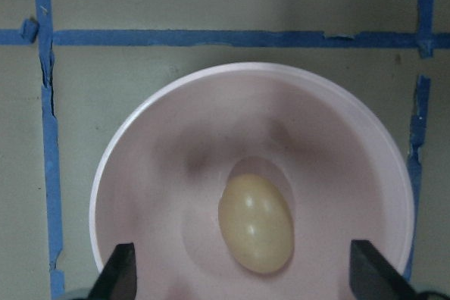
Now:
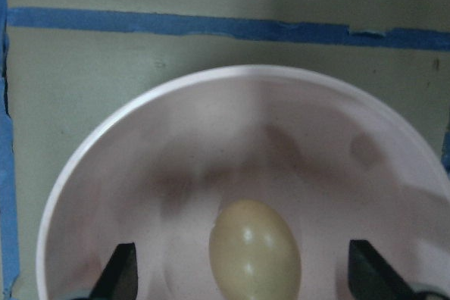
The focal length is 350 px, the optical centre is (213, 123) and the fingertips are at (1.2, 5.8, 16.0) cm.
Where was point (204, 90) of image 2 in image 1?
[209, 86]
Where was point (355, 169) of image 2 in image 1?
[334, 148]
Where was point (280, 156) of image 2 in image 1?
[274, 138]
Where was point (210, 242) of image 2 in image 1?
[219, 210]
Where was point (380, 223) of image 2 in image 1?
[356, 191]
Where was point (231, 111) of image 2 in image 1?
[232, 103]
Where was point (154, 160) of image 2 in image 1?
[171, 146]
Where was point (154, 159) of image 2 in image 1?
[172, 145]
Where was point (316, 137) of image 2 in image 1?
[300, 121]
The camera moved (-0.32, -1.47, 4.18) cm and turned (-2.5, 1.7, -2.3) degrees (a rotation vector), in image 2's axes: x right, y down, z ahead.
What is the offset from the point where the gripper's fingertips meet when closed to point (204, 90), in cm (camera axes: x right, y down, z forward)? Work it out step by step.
Match in image 1: (209, 86)
Lens distortion: small
With the camera's turn undone = (209, 86) rotated by (2.5, -1.7, 2.3) degrees = (200, 70)
Disparity in y = 70 − 90 = -20 px
Pixels from centre = 70 − 123 = -53 px
Depth = (focal length × move down − pixels from centre × move ahead) ÷ disparity = (350 × (-1.47) − (-53) × 4.18) ÷ (-20) = (-514.5 − (-221.54)) ÷ (-20) = -292.96 ÷ (-20) = 14.6 cm
Right of the camera = (x − centre x) × depth ÷ focal length = (204 − 213) × 14.6 ÷ 350 = -0.4 cm
Down from the camera = (y − centre y) × depth ÷ focal length = (90 − 123) × 14.6 ÷ 350 = -1.4 cm
From the fingertips = (right, down, depth) − fingertips = (-0.4, -1.4, 14.6) − (1.2, 5.8, 16.0) = (-1.6, -7.2, -1.4) cm
Between the fingers? no
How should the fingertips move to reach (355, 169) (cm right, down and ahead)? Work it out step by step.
Match in image 1: (334, 148)
Lens distortion: small
With the camera's turn undone = (334, 148) rotated by (2.5, -1.7, 2.3) degrees = (321, 137)
Disparity in x = 321 − 355 = -34 px
Pixels from centre = 321 − 213 = 108 px
Depth = (focal length × move right − pixels from centre × move ahead) ÷ disparity = (350 × (-0.32) − 108 × 4.18) ÷ (-34) = (-112 − 451.44) ÷ (-34) = -563.44 ÷ (-34) = 16.6 cm
Right of the camera = (x − centre x) × depth ÷ focal length = (355 − 213) × 16.6 ÷ 350 = 6.7 cm
Down from the camera = (y − centre y) × depth ÷ focal length = (169 − 123) × 16.6 ÷ 350 = 2.2 cm
From the fingertips = (right, down, depth) − fingertips = (6.7, 2.2, 16.6) − (1.2, 5.8, 16.0) = (5.5, -3.6, 0.6) cm
Between the fingers? no
